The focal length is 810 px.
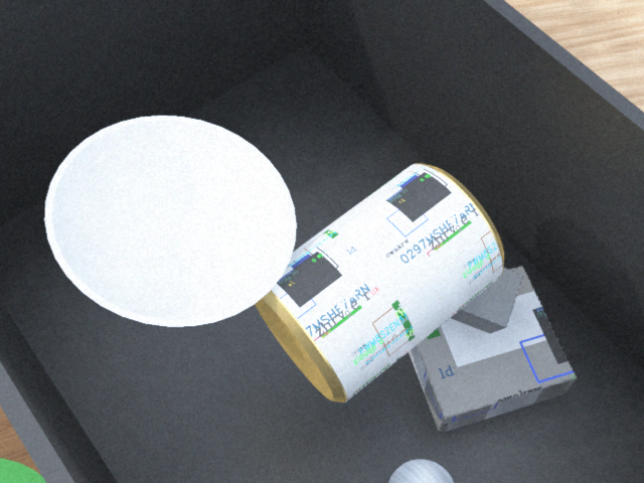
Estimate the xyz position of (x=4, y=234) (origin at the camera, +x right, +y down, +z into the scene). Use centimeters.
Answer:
(-21.2, -0.4, 54.5)

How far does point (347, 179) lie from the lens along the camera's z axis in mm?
560

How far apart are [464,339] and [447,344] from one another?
0.035 ft

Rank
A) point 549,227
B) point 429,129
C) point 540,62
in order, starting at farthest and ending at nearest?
point 429,129, point 549,227, point 540,62

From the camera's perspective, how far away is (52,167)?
0.540 metres

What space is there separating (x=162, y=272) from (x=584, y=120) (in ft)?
0.721

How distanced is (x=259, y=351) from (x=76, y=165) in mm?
174

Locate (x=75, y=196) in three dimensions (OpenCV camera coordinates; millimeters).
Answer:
(-116, -21, 382)

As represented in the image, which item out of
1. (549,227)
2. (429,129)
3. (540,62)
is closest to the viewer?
(540,62)

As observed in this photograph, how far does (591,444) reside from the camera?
0.465 meters

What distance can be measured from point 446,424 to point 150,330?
0.191 m

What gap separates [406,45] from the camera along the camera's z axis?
50.0 cm

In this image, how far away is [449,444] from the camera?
0.468 m

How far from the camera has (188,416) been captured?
48.0 cm

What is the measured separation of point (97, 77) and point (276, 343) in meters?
0.200

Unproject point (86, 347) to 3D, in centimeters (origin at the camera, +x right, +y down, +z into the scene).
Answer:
(-14.6, 6.6, 50.3)

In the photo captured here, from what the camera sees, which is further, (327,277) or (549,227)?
(549,227)

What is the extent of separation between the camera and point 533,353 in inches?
18.21

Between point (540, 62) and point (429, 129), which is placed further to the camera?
point (429, 129)

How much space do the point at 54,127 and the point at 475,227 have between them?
0.931 feet

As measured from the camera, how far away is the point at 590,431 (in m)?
0.469

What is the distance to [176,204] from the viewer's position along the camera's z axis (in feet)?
1.344
